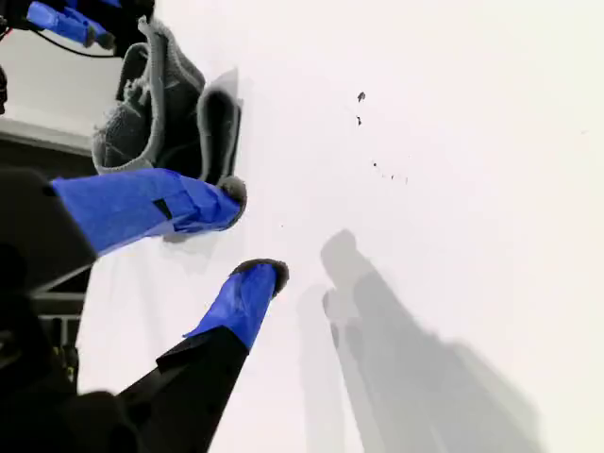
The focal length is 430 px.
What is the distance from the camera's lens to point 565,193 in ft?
0.321

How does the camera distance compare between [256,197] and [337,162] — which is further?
[256,197]

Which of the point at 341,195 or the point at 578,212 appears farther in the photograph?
the point at 341,195

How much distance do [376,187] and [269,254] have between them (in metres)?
0.074

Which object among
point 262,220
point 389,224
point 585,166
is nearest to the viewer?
point 585,166

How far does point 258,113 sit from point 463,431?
0.182m

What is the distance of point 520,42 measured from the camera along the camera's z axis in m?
0.114

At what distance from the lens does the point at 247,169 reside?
23.5 centimetres

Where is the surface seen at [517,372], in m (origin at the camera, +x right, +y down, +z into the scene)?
(0.051, 0.035, 0.102)

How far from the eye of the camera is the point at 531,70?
0.361 feet

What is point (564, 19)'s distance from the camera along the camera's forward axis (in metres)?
0.104

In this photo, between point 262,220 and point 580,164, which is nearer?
point 580,164

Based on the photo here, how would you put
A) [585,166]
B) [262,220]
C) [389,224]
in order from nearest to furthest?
1. [585,166]
2. [389,224]
3. [262,220]

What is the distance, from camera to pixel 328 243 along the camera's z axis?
0.550ft

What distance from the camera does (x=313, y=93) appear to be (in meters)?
0.192

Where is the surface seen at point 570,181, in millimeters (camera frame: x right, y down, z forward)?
(60, -10, 97)

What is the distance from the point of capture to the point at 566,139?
0.325 feet

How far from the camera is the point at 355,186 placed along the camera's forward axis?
0.522 ft

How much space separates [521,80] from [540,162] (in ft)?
0.079

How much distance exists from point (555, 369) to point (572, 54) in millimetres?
73

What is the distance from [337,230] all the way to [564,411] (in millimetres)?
93

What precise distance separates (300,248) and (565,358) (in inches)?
4.29

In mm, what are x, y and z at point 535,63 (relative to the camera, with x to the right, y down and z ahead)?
(59, -41, 109)
